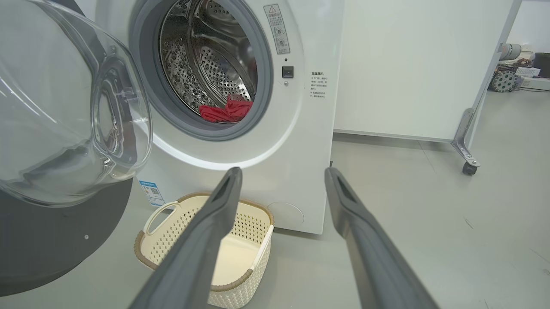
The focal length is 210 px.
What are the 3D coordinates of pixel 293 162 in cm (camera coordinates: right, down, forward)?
(4.3, 1.9, 45.9)

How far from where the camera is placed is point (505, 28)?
66.1 cm

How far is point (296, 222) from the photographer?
1.837 feet

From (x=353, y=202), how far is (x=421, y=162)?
1011mm

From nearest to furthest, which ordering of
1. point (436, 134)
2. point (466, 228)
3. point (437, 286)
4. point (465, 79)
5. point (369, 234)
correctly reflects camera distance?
point (369, 234), point (437, 286), point (466, 228), point (465, 79), point (436, 134)

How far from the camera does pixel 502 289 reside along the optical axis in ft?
1.452

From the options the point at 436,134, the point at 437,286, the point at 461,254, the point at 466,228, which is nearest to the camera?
the point at 437,286

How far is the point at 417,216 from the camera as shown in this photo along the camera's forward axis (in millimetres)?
642

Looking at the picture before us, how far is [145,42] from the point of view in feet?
1.427

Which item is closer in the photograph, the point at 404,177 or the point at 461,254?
the point at 461,254

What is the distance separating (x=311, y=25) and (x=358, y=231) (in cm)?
33.7

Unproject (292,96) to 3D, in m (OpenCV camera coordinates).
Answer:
(0.036, -0.107, 0.403)

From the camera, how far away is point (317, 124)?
0.402 metres

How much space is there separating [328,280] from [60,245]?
491 millimetres

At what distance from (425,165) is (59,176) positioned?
3.560 feet

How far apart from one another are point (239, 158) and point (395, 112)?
2.489ft

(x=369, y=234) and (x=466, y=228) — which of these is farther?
(x=466, y=228)

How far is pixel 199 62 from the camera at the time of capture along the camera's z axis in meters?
0.730

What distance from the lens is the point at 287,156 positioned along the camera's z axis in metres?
0.456

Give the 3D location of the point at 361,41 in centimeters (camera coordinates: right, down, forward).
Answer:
(34.0, -43.3, 81.0)

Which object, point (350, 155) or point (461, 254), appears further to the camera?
point (350, 155)

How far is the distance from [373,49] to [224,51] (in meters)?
0.568

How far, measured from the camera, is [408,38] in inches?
29.97
